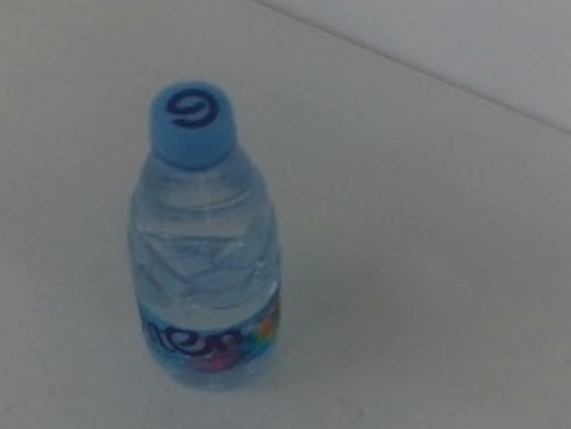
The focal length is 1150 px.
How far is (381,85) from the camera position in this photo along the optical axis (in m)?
0.68

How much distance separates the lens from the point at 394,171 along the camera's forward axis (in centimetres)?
64.4

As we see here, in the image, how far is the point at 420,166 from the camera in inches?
25.48

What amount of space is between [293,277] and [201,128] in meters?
0.19

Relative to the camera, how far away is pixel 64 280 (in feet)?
1.93

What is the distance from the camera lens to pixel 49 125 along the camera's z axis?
65.0 cm

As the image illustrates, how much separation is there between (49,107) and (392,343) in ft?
0.79

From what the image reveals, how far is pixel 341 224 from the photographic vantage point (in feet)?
2.03

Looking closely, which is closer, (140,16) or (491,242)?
(491,242)

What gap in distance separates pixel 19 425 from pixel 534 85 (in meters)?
0.33

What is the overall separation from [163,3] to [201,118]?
0.985 ft

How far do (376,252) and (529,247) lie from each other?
0.08m

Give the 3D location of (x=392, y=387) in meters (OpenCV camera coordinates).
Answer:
(0.052, 0.085, 0.561)

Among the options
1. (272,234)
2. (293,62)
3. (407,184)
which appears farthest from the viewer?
(293,62)

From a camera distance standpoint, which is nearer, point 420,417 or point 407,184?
point 420,417

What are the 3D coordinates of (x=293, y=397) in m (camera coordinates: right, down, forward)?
(0.004, 0.089, 0.556)

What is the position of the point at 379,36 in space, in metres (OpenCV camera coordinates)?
(0.055, -0.104, 0.685)

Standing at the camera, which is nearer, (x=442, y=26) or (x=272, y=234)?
(x=272, y=234)

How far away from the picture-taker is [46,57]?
0.68 meters

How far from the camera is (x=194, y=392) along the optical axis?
554 millimetres

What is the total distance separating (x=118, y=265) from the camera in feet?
1.95

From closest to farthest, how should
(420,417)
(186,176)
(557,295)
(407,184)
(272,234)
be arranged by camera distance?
1. (186,176)
2. (272,234)
3. (420,417)
4. (557,295)
5. (407,184)

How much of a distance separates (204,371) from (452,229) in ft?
0.56
